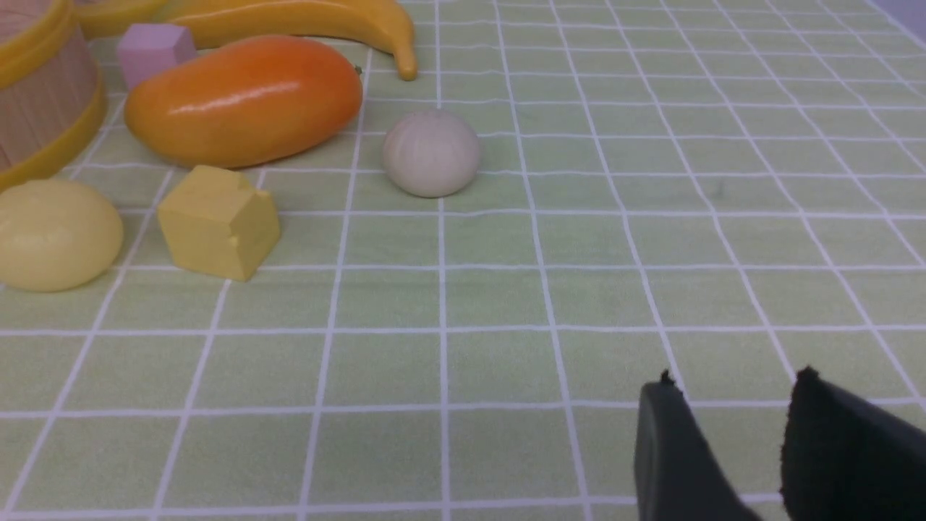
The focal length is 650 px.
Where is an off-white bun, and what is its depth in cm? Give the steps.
Pixel: (430, 151)
Edges: (382, 153), (481, 153)
Apparent size = 481 - 382 = 99 px
Actual size: about 5.1 cm
Distance from the camera = focal length * actual size / apparent size = 650 * 5.1 / 99 = 33.5 cm
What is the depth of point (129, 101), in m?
0.334
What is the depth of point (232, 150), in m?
0.334
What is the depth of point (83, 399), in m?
0.246
